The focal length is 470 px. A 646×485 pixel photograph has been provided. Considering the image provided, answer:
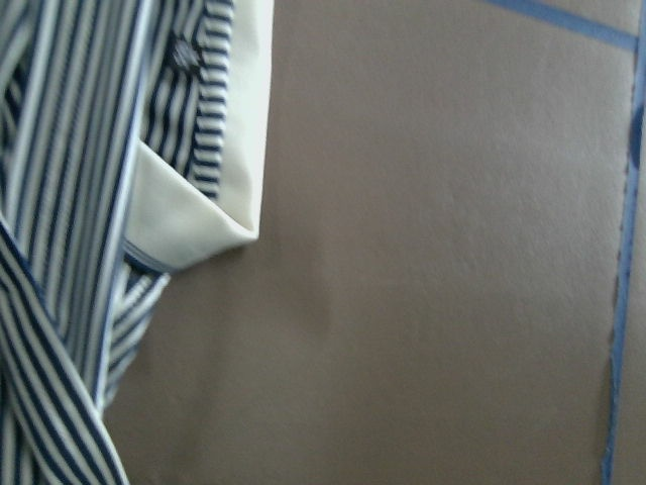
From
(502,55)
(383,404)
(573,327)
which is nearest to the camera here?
(383,404)

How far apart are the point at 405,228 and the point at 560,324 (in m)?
0.118

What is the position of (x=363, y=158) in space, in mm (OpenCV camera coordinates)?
(20, -42, 234)

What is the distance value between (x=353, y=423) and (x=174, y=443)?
0.086 m

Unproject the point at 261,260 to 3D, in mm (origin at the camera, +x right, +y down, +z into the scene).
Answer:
(-29, 9, 218)

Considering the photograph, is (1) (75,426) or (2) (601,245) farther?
(2) (601,245)

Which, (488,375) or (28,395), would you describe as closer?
(28,395)

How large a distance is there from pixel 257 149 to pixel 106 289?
0.282 feet

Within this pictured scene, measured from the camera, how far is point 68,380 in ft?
0.583

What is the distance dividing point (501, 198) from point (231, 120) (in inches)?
6.05

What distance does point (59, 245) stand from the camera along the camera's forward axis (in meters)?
0.178

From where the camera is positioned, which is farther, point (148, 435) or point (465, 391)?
point (465, 391)

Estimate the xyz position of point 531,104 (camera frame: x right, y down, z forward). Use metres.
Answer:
(0.119, -0.078, 0.267)

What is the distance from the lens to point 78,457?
17.9cm

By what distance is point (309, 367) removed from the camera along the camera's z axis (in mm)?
227

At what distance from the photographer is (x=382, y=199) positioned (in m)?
0.237

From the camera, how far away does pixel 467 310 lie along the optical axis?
0.255 m

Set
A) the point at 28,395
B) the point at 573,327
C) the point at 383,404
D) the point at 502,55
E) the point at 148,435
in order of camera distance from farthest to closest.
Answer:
the point at 573,327, the point at 502,55, the point at 383,404, the point at 148,435, the point at 28,395

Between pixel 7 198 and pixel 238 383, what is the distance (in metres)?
0.121

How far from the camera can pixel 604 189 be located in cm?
28.7

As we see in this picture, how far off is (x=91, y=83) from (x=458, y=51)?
182 mm

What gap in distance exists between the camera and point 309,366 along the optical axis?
0.743 ft

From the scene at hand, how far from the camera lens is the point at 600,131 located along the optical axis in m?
0.285
